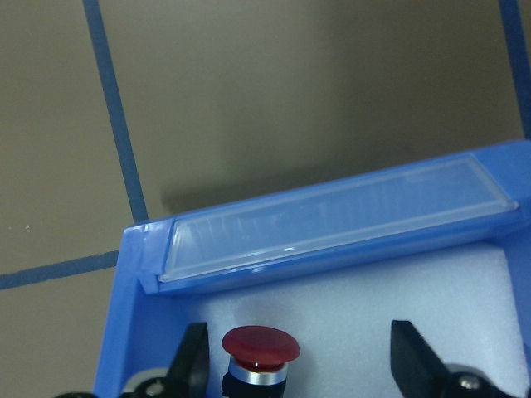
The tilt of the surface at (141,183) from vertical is 90 deg.
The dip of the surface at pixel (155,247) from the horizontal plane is 42 deg.
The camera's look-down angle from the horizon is 82 deg.
